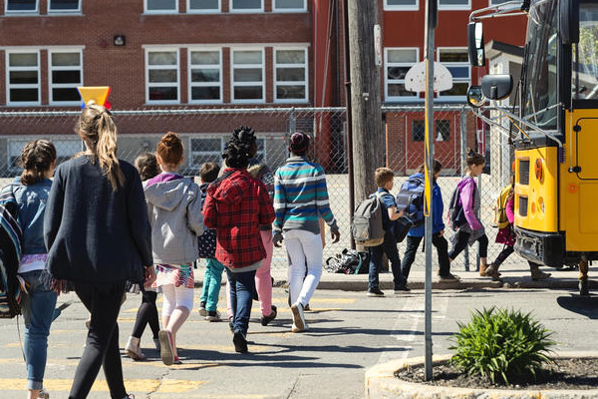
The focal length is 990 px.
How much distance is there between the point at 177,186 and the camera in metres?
7.91

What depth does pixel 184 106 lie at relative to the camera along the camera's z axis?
1517 inches

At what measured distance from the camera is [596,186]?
9.59 m

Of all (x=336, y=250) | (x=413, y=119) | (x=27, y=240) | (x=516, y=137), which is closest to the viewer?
(x=27, y=240)

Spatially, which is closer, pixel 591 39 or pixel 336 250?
pixel 591 39

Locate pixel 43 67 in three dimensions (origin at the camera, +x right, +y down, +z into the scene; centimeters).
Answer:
(-1004, -519, 3898)

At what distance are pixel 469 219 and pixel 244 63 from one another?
27609mm

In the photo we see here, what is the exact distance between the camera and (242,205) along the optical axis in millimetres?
8351

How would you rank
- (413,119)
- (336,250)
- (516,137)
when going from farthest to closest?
(413,119)
(336,250)
(516,137)

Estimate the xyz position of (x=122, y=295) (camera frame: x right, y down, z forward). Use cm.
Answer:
(-103, 56, 578)

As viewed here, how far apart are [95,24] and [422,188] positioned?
29323 mm

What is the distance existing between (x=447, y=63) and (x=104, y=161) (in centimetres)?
3227

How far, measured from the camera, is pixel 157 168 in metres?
8.77

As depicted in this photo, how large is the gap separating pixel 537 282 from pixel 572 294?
723mm

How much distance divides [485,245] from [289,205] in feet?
13.3

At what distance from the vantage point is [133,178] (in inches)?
227

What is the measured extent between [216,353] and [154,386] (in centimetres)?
127

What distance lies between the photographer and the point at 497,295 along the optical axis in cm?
1157

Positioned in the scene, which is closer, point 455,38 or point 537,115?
point 537,115

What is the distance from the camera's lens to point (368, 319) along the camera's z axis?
10000mm

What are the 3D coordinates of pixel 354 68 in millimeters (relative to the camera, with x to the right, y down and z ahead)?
(736, -1743, 13145)

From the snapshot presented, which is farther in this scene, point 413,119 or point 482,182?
point 413,119

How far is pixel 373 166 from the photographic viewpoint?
12948 millimetres
